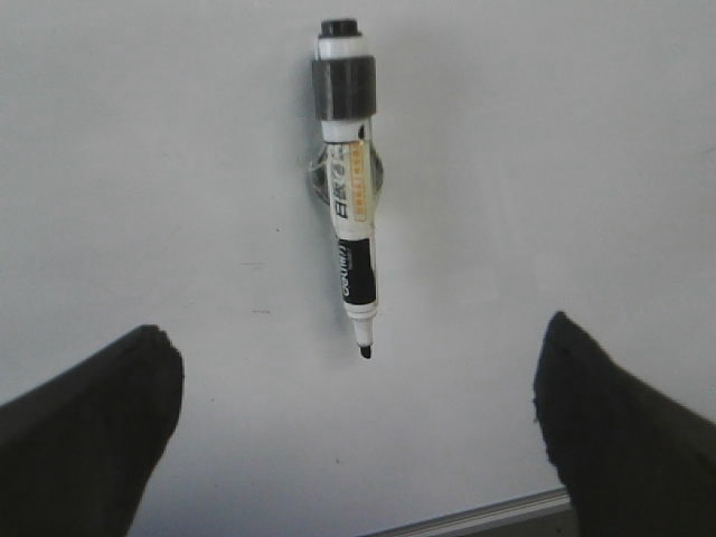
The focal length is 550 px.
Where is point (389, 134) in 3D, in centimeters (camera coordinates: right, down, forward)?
(1.3, -4.5, 22.6)

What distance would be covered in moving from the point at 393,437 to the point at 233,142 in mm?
173

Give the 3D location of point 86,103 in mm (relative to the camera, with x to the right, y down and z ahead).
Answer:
(-100, -52, 204)

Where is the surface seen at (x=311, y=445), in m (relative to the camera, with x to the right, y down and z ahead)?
(-0.024, 0.104, 0.284)

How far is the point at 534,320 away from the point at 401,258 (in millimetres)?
78

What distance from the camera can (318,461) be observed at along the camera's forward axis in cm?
28.9

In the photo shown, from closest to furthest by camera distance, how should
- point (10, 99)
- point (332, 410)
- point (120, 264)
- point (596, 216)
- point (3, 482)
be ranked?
point (3, 482) → point (10, 99) → point (120, 264) → point (596, 216) → point (332, 410)

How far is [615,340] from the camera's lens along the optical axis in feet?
0.932

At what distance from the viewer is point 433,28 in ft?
0.696

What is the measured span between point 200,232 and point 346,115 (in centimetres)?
8.3

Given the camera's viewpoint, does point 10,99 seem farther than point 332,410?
No

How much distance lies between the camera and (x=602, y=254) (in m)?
0.263

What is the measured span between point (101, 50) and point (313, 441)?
0.203 metres

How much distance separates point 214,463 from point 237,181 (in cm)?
15.0

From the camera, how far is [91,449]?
8.0 centimetres

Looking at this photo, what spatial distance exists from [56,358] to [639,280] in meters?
0.274

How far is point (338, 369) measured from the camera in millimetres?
267

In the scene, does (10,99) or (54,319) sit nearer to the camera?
(10,99)

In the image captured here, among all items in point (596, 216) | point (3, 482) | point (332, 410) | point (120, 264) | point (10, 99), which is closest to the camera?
point (3, 482)

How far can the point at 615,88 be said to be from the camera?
23.2 centimetres

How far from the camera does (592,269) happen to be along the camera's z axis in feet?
0.869

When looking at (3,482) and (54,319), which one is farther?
(54,319)

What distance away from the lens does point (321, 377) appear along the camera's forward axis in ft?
0.877
